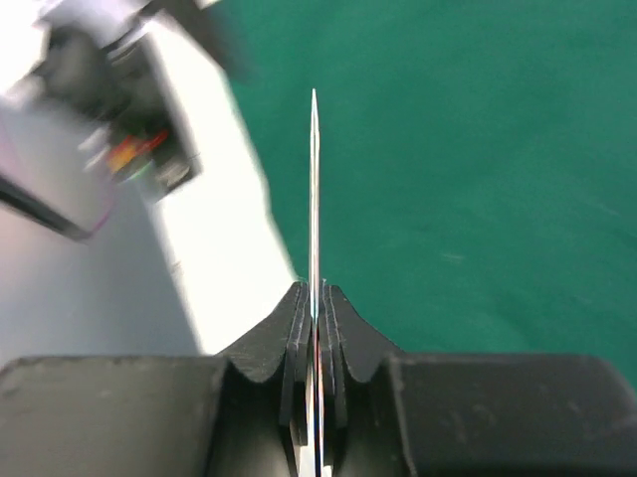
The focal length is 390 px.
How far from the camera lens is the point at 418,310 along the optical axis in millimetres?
346

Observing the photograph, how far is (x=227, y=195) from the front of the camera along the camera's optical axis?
0.434 m

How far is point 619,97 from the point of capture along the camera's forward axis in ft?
0.978

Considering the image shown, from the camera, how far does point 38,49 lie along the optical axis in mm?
331

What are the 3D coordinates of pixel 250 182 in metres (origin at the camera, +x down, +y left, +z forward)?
(-0.059, 0.071, 0.424)

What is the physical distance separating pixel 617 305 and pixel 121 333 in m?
0.507

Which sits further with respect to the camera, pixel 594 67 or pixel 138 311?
pixel 138 311

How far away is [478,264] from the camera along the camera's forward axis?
12.96 inches

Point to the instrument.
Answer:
[314,199]

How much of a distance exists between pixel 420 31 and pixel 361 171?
5.48 inches

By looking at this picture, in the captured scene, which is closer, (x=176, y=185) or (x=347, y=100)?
(x=347, y=100)

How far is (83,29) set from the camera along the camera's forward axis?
34.8cm

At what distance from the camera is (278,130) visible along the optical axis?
0.411 m

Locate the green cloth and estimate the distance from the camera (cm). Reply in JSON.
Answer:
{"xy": [478, 169], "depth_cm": 33.4}

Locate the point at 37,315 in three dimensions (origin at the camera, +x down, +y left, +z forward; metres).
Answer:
(0.100, 0.357, 0.496)

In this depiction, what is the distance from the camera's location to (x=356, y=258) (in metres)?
0.371

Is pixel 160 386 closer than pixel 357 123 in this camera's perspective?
Yes

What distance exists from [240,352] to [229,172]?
37.7 centimetres

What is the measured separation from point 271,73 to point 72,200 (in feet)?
1.048
